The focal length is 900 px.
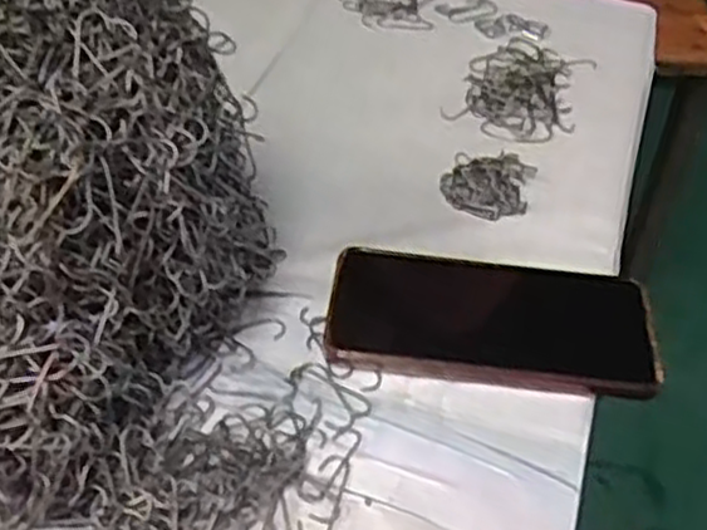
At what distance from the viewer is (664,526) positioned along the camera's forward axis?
1.293 meters

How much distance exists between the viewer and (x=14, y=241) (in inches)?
13.96

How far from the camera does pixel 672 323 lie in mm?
1517

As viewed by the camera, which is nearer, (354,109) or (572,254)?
(572,254)

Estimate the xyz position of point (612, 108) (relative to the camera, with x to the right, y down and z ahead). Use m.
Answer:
(0.182, -0.110, 0.634)

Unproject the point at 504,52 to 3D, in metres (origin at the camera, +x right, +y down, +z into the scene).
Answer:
(0.112, -0.158, 0.666)

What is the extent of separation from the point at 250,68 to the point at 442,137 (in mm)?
166

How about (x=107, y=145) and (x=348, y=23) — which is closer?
(x=107, y=145)

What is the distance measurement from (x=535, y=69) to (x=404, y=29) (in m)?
0.105

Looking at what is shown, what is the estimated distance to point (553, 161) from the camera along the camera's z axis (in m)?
0.579

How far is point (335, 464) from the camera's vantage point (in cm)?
41.6

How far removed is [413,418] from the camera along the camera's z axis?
1.431 feet

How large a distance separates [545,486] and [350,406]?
9.9 centimetres

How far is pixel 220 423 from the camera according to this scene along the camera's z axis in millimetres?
426

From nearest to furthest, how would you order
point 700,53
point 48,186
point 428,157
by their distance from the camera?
point 48,186
point 428,157
point 700,53

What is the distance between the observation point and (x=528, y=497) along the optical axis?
410 mm

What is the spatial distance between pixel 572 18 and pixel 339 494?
46.1 cm

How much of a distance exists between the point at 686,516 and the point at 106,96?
47.07 inches

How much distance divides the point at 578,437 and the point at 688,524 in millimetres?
998

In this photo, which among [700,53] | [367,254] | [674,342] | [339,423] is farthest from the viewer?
[674,342]

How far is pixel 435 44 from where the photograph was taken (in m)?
0.673

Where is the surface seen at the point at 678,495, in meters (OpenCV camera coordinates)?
(0.486, 0.344, 1.342)
